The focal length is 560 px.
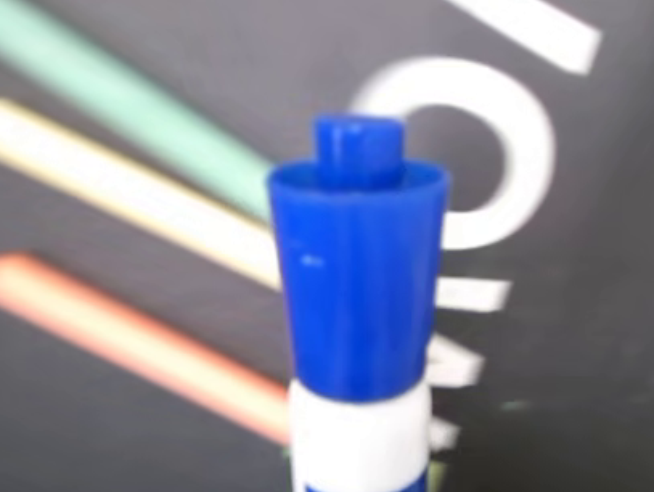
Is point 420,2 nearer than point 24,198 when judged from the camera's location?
Yes

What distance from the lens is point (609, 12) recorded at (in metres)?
0.101

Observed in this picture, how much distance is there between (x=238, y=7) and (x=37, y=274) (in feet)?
0.234

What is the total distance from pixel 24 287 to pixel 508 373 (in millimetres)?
112

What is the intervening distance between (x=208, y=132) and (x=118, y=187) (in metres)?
0.022

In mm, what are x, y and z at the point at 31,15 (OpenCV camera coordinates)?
(-53, -41, 109)

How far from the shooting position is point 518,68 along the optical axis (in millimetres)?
106

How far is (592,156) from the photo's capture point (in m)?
0.111

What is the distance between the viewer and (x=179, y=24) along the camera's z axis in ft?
0.360

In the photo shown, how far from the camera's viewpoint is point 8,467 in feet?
0.530

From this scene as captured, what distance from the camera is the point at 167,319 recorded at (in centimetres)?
13.7

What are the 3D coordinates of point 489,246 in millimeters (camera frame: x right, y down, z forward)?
(36, 0, 121)

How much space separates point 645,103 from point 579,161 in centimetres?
1.6

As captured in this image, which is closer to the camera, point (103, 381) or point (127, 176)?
point (127, 176)

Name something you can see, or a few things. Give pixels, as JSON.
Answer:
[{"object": "blue marker", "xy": [359, 370]}]

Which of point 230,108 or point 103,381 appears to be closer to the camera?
point 230,108

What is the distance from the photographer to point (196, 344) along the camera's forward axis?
0.135 m

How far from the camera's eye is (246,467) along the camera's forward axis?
0.153 meters
